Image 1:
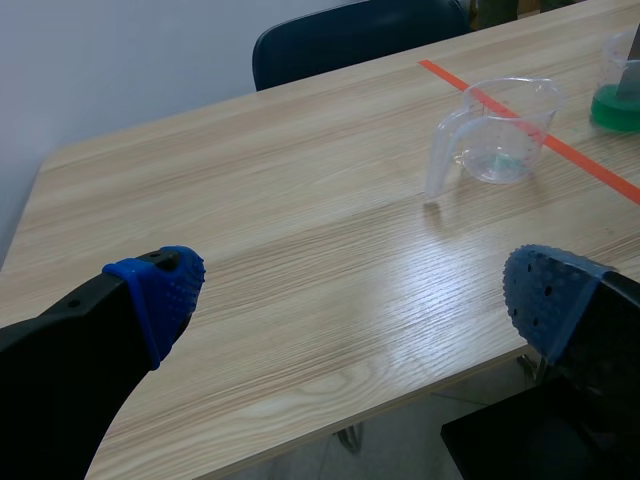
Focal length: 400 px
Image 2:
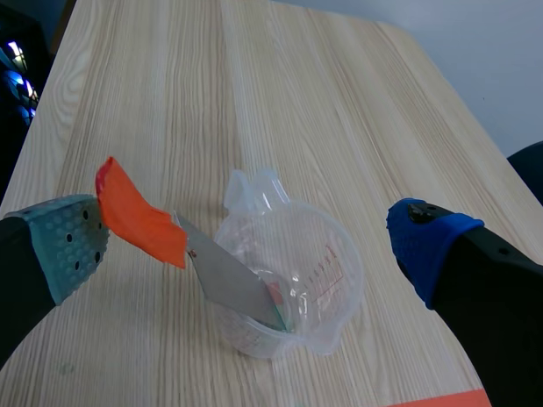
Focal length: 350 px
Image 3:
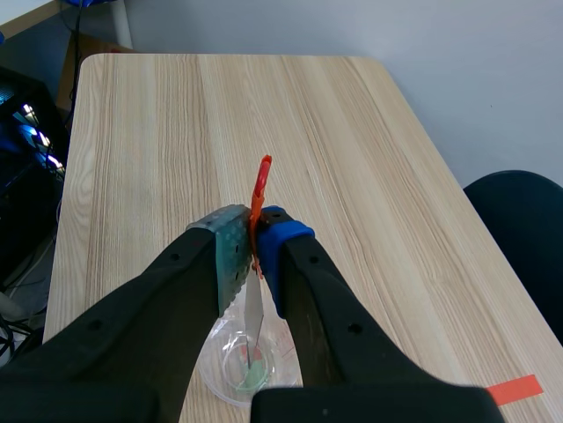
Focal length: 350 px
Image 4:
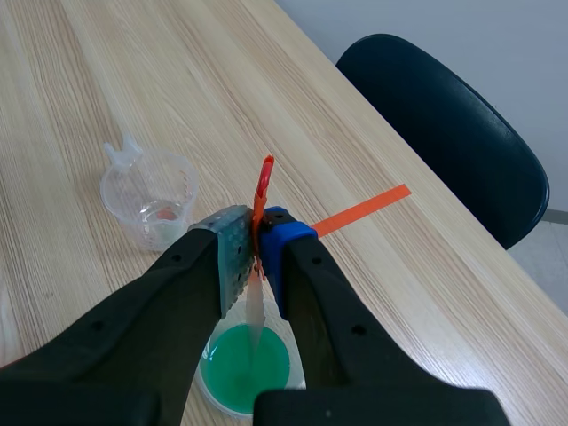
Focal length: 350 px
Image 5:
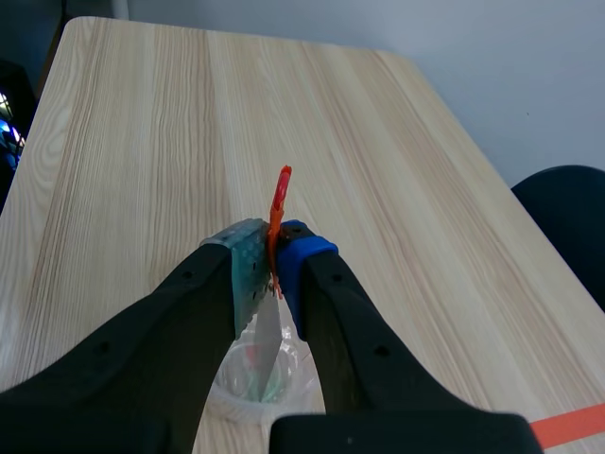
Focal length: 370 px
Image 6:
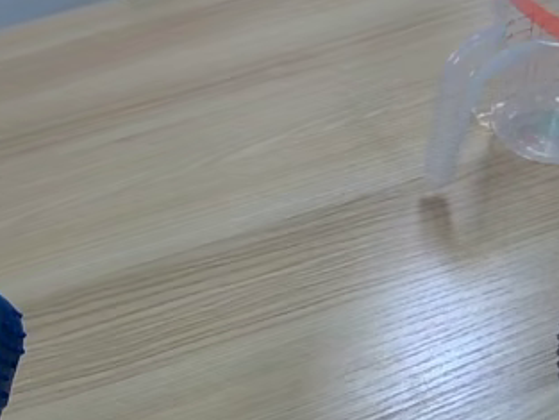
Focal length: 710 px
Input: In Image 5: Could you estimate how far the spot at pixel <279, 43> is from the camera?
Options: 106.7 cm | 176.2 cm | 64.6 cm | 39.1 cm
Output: 64.6 cm
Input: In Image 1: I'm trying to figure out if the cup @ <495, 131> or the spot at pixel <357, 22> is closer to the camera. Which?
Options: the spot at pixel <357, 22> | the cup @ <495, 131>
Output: the cup @ <495, 131>
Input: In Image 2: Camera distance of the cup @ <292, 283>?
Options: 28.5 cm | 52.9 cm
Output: 28.5 cm
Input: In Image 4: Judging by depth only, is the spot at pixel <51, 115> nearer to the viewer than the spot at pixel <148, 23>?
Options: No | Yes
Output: Yes
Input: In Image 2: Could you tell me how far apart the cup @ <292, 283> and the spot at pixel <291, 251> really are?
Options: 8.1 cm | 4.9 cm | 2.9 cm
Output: 2.9 cm
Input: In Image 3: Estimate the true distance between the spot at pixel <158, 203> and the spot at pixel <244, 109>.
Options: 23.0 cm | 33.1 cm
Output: 23.0 cm
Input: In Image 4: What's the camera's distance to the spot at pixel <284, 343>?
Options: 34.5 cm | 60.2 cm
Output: 34.5 cm
